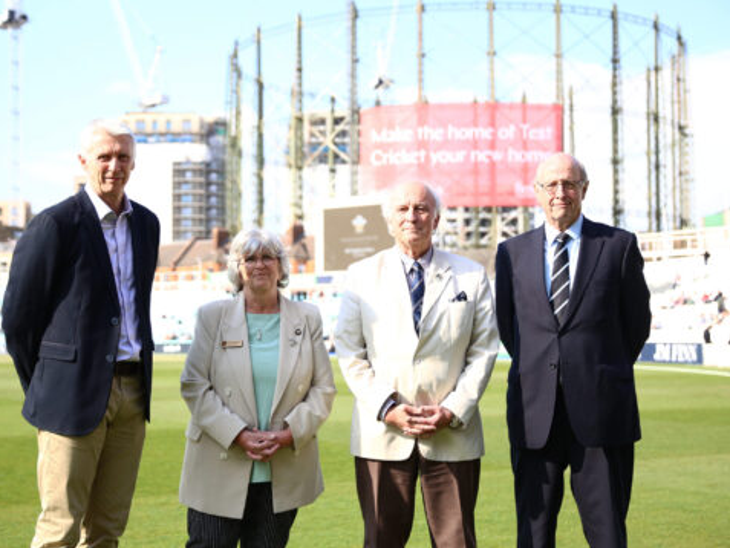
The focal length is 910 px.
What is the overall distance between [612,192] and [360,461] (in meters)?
42.2

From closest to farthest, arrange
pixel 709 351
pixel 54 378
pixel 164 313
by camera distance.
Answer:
pixel 54 378, pixel 709 351, pixel 164 313

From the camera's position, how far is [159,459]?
906 cm

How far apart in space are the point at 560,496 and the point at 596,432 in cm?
35

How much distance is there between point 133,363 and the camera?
152 inches

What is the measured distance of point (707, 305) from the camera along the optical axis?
1137 inches

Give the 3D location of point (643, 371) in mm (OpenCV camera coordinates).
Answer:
(6391, 2230, 21079)

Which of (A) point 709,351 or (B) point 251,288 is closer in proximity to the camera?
(B) point 251,288

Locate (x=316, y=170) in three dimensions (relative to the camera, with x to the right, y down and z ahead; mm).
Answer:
(-3479, -7334, 64168)

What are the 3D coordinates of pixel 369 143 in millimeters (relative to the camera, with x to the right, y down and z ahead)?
(194, -5615, 38862)

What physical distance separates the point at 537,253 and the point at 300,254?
1954 inches

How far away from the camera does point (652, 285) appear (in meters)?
33.9

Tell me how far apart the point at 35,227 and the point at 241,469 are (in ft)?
4.29

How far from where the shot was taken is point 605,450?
3969 millimetres

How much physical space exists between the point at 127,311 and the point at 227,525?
1002mm

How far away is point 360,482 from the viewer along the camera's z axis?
4033 millimetres

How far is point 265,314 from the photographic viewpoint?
3951mm

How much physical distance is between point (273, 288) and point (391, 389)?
2.20ft

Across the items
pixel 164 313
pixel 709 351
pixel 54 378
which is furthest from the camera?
pixel 164 313

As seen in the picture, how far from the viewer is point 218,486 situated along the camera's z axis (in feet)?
12.4

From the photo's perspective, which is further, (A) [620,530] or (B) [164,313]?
(B) [164,313]

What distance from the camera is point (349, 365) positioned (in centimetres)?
398

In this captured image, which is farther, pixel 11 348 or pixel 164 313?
pixel 164 313
